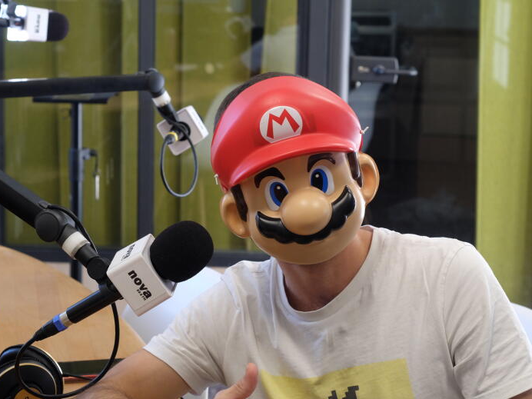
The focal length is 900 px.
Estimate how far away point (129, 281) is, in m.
1.030
